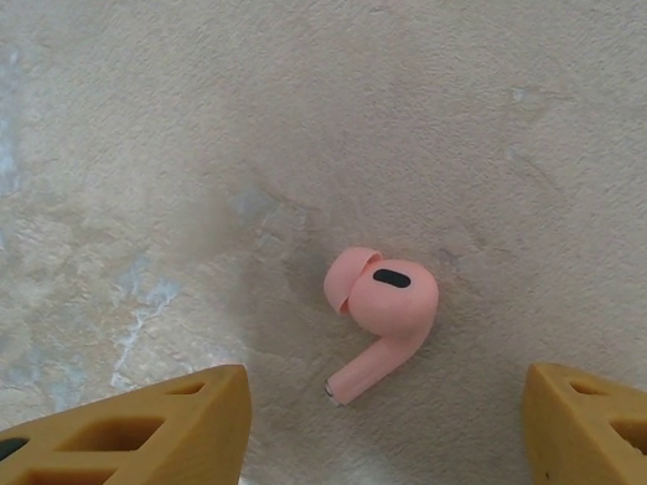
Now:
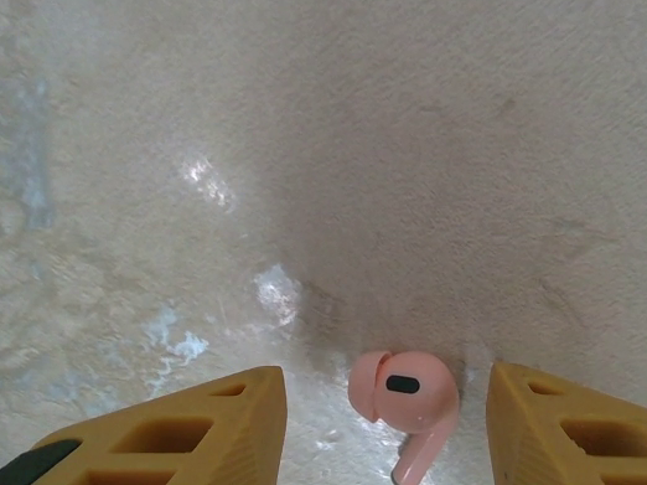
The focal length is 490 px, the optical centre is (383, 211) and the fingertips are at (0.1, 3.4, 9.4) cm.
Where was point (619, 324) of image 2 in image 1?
[591, 180]
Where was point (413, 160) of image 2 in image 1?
[369, 58]
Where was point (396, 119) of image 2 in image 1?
[349, 24]
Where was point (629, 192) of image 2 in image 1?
[572, 51]
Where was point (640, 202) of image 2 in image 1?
[584, 58]
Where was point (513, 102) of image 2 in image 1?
out of view
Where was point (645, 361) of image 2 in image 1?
[624, 213]
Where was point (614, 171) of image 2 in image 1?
[555, 34]
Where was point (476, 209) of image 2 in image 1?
[434, 92]
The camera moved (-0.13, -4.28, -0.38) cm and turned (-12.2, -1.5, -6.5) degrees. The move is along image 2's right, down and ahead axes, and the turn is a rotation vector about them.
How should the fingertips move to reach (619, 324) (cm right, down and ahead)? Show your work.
Same point in image 1: (591, 180)
Lens distortion: small
Corrected for the turn = (591, 180) rotated by (12.2, 1.5, 6.5) degrees = (622, 97)
Shift in y = 97 - 324 = -227 px
Pixels from centre = 97 - 211 = -114 px
Depth = (focal length * move down - pixels from centre * move ahead) / shift = (490 * (-4.28) - (-114) * (-0.38)) / (-227) = (-2097.2 - 43.32) / (-227) = -2140.52 / (-227) = 9.4 cm
Right of the camera = (x - centre x) * depth / focal length = (619 - 383) * 9.4 / 490 = 4.5 cm
Down from the camera = (y - centre y) * depth / focal length = (324 - 211) * 9.4 / 490 = 2.2 cm
From the fingertips = (right, down, depth) - fingertips = (4.5, 2.2, 9.4) - (0.1, 3.4, 9.4) = (4.4, -1.2, 0.0) cm
Between the fingers? maybe
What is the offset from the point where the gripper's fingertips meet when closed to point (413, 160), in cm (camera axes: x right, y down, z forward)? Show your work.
Same point in image 1: (369, 58)
Lens distortion: small
Corrected for the turn = (369, 58) rotated by (12.2, 1.5, 6.5) degrees = (407, -66)
Shift in y = -66 - 160 = -226 px
Pixels from centre = -66 - 211 = -277 px
Depth = (focal length * move down - pixels from centre * move ahead) / shift = (490 * (-4.28) - (-277) * (-0.38)) / (-226) = (-2097.2 - 105.26) / (-226) = -2202.46 / (-226) = 9.7 cm
Right of the camera = (x - centre x) * depth / focal length = (413 - 383) * 9.7 / 490 = 0.6 cm
Down from the camera = (y - centre y) * depth / focal length = (160 - 211) * 9.7 / 490 = -1.0 cm
From the fingertips = (right, down, depth) - fingertips = (0.6, -1.0, 9.7) - (0.1, 3.4, 9.4) = (0.5, -4.4, 0.3) cm
Between the fingers? no
